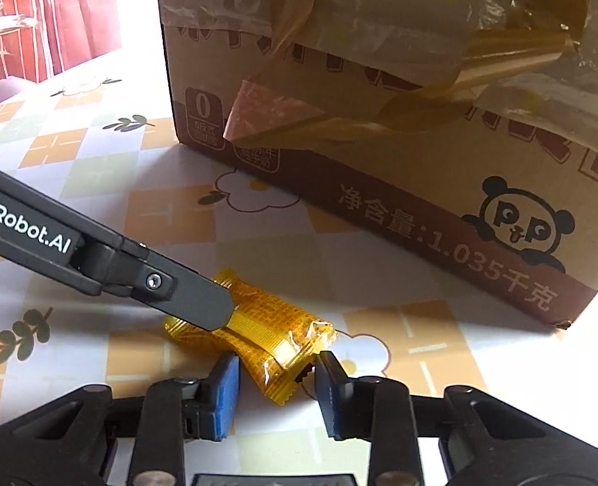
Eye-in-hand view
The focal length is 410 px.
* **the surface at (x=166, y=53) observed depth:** 9.9 inches
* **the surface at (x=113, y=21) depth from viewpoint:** 20.6 inches
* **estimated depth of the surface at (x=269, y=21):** 7.4 inches
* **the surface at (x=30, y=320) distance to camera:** 7.1 inches
